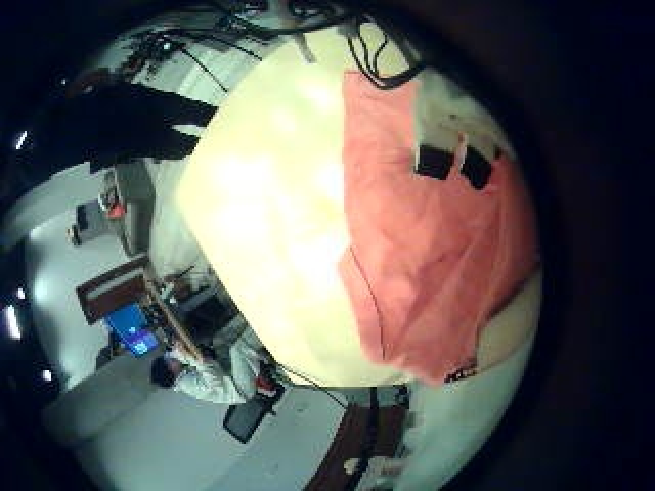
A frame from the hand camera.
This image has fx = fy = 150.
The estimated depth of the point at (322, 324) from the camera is 30.7 cm.
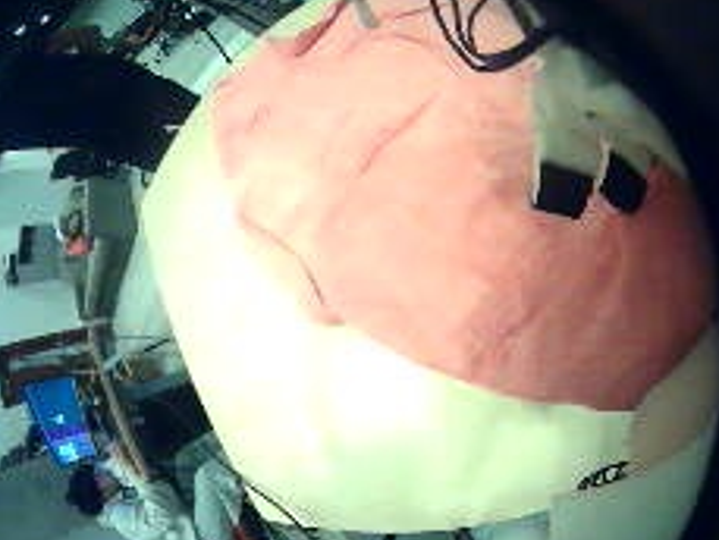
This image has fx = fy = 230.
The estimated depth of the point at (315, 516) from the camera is 21.5 cm.
